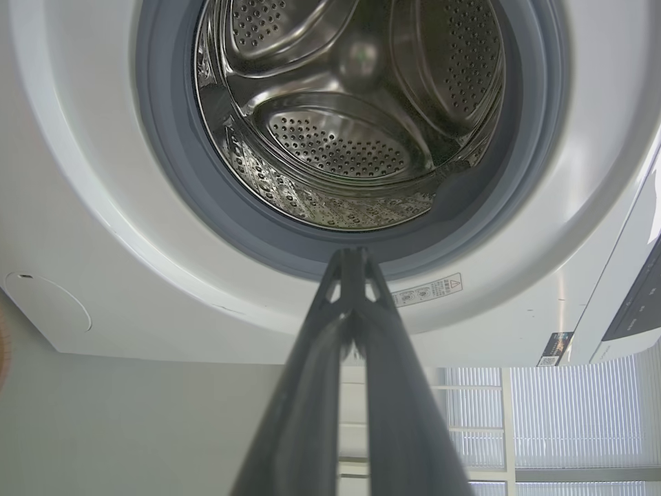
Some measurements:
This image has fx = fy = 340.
Depth estimate for pixel (10, 290), please. Roughly is fine. Estimated at 44cm.
Can you tell how far pixel (275, 306) is from the camera? Roughly is fine. 41cm or so.
Pixel (406, 49) nearer to the lens than pixel (545, 326)? Answer yes or no. no
What depth does the camera see pixel (335, 242) at? Roughly is fine. Approximately 40cm.
When you look at this photo, can you tell me which of the two, pixel (32, 453) or pixel (190, 34), is positioned farther away from the camera that took it? That's pixel (32, 453).
